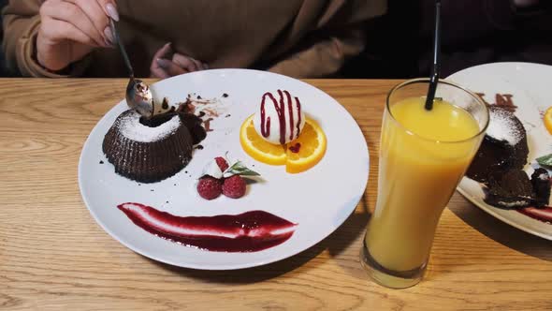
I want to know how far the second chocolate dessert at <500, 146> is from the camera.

Its depth is about 70.0 centimetres.

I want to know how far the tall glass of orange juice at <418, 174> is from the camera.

Its depth is about 56.6 centimetres.

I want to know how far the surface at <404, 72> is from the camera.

Its depth is about 107.3 centimetres.

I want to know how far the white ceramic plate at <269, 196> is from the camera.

Its depth is about 69.9 centimetres.

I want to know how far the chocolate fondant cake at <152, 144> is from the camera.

Its depth is about 70.9 centimetres.

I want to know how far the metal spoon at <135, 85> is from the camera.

Its depth is about 76.7 centimetres.

